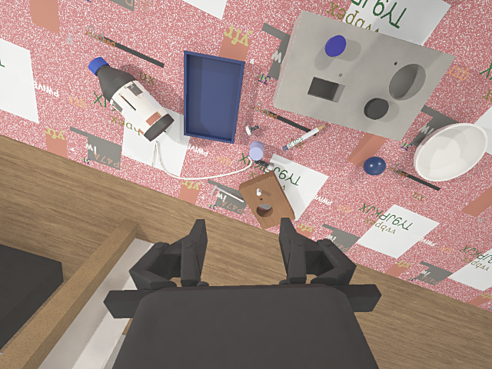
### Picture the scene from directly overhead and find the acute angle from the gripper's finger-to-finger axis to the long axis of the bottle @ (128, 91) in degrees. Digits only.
51

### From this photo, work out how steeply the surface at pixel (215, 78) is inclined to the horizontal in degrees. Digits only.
0

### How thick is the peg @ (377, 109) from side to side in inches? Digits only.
1.2

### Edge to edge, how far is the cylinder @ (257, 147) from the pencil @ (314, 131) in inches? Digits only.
1.6

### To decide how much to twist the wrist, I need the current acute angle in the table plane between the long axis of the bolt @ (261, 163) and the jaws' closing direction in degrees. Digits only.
22

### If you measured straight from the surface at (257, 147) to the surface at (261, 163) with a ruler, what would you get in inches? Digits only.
2.1

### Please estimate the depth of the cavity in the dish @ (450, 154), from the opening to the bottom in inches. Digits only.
0.9

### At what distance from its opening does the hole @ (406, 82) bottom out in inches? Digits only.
1.0

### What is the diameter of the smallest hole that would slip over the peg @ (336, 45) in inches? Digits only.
0.9

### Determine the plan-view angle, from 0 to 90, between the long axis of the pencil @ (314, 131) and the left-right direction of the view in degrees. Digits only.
34

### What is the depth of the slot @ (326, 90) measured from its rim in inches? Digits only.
1.9

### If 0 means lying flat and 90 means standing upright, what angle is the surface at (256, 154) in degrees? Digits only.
0

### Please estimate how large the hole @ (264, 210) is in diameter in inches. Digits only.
1.6

